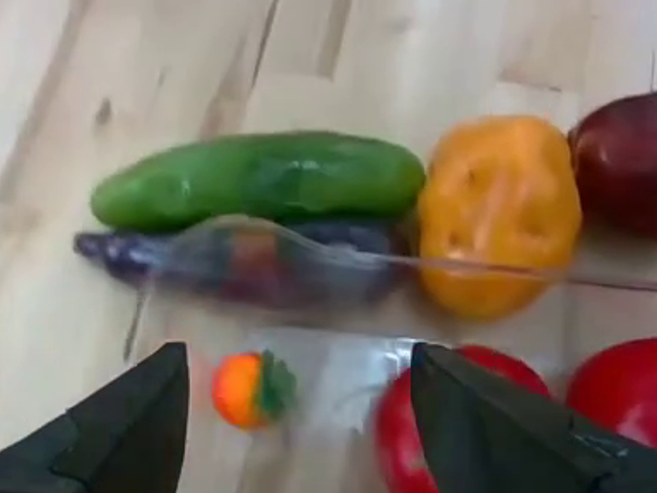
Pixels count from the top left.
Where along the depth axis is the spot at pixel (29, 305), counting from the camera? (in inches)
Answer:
10.7 in
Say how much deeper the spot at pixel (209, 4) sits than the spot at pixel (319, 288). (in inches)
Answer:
3.0 in
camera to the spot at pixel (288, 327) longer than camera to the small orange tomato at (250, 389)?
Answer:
yes
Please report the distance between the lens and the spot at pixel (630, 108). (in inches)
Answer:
10.1 in
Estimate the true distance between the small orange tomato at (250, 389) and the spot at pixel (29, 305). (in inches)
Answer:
5.3 in
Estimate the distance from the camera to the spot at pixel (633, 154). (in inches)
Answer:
9.7 in
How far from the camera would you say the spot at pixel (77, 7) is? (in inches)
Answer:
13.4 in
